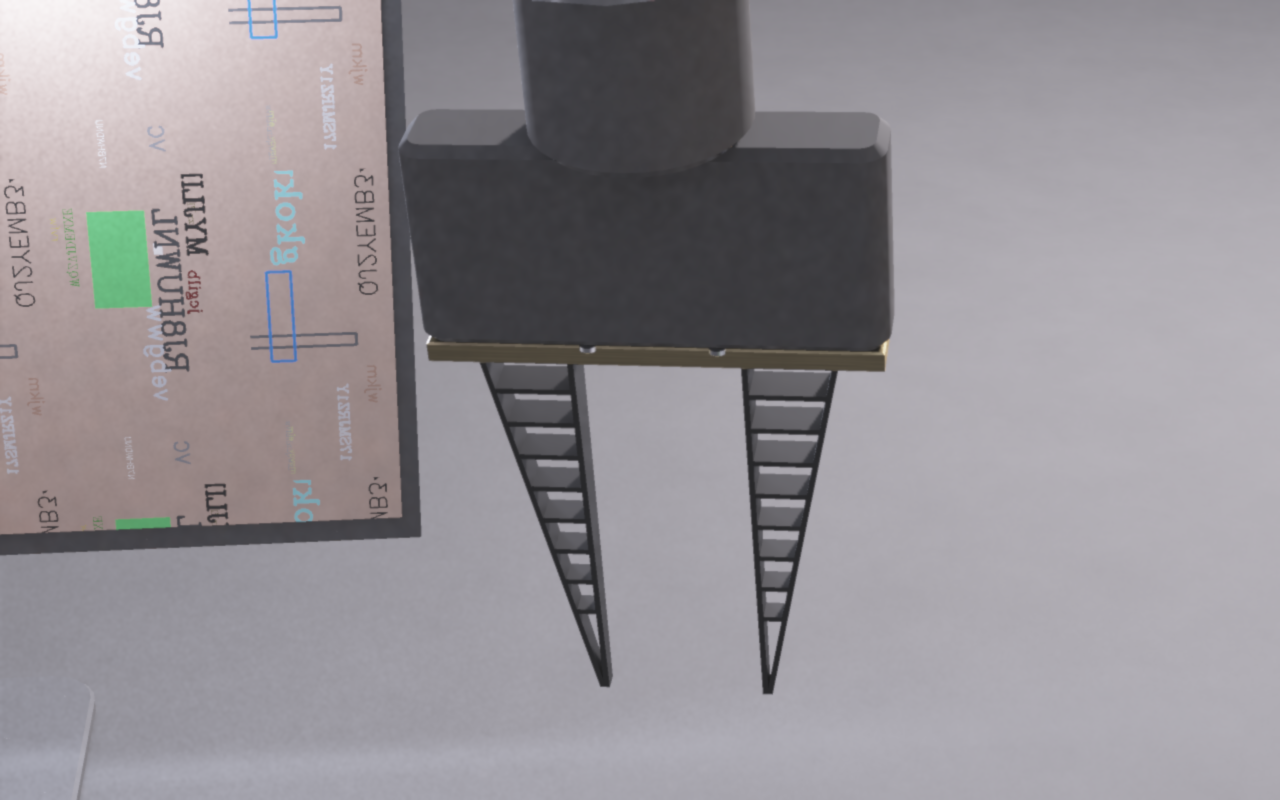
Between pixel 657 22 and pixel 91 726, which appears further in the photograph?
pixel 91 726

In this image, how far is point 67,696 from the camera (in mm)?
1303

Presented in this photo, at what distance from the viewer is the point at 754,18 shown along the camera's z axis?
2462 mm

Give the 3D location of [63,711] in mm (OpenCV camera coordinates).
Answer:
(-293, 158, 1290)

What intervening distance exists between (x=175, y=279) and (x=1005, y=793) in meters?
0.470

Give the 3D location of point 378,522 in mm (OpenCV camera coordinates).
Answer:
(-124, 58, 1205)

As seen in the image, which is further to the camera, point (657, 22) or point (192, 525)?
point (192, 525)

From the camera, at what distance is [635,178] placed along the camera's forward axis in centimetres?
62.8

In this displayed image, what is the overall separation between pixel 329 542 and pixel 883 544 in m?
0.322

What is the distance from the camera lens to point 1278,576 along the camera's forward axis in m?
1.443

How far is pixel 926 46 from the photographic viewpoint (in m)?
2.378

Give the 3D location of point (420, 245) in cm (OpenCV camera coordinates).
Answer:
(-5.6, -4.0, 65.0)

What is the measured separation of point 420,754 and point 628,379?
0.469 meters

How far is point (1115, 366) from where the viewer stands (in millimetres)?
1709

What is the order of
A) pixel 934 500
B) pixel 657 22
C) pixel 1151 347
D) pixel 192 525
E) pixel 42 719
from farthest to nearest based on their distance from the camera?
pixel 1151 347, pixel 934 500, pixel 42 719, pixel 192 525, pixel 657 22

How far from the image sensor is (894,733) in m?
1.291

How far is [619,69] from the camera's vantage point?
23.37 inches

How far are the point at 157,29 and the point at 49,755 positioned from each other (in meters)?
0.380

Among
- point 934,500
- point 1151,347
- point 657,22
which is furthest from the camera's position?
point 1151,347

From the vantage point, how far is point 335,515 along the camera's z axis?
1201 mm

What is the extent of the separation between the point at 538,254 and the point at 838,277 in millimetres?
76

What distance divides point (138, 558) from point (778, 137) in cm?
90.8
